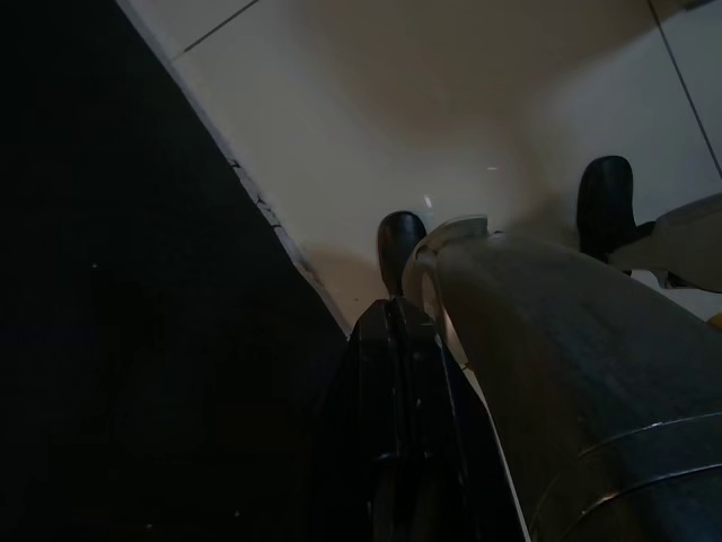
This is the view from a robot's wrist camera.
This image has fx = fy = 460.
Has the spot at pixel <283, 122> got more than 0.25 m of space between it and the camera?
Yep.
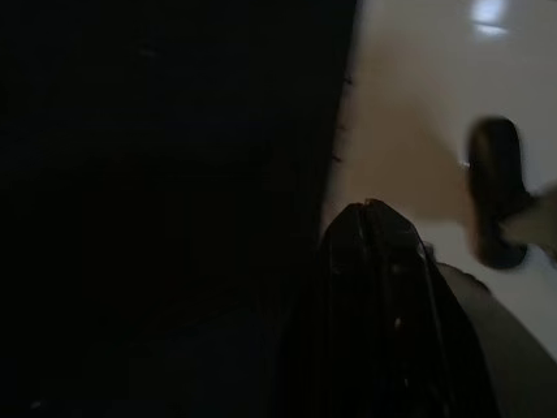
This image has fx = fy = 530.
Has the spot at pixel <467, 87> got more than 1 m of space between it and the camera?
Nope.
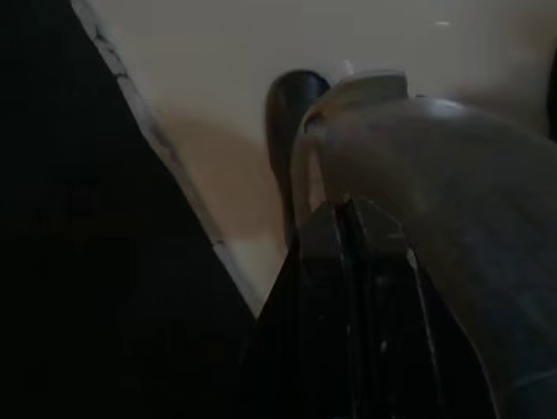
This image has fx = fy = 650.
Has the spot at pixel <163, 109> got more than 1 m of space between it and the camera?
Nope.
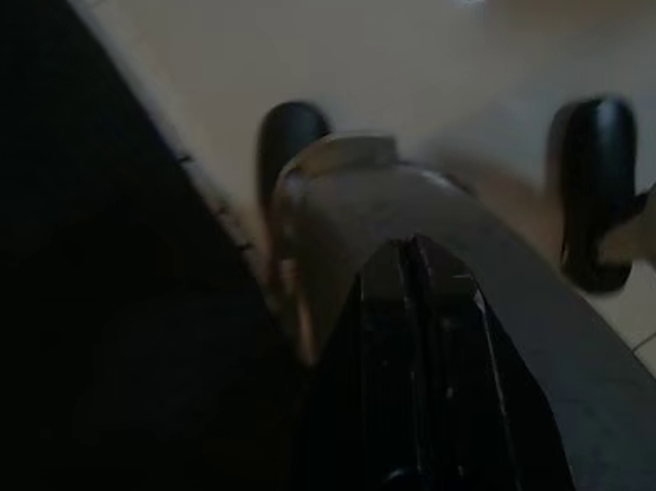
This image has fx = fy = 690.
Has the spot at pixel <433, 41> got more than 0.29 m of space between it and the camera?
Yep.
